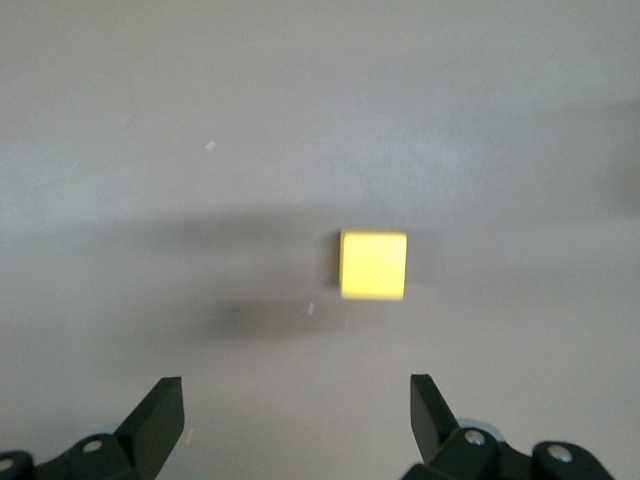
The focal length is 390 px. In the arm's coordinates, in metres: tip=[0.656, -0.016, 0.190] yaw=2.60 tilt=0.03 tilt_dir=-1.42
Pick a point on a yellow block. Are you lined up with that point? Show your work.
Yellow block: pixel (372, 255)
Going straight down, the gripper lands at: (312, 287)
Error right in the image ≈ 0.049 m
Error up in the image ≈ 0.034 m
Image right, in the arm's axes = (cos(yaw), sin(yaw)) = (cos(2.60), sin(2.60)) = (-0.857, 0.516)
Image up, in the arm's axes = (-sin(yaw), cos(yaw)) = (-0.516, -0.857)
Move = error right × image right + error up × image up = 0.049 × (-0.857, 0.516) + 0.034 × (-0.516, -0.857) = (-0.060, -0.004) m
Target = tip + move = (0.656, -0.016) + (-0.060, -0.004) = (0.596, -0.020) m
Length of the move = √((-0.060)² + (-0.004)²) = 0.060 m
Lined up (within 0.02 m)? 0.060 ≥ 0.02, so no
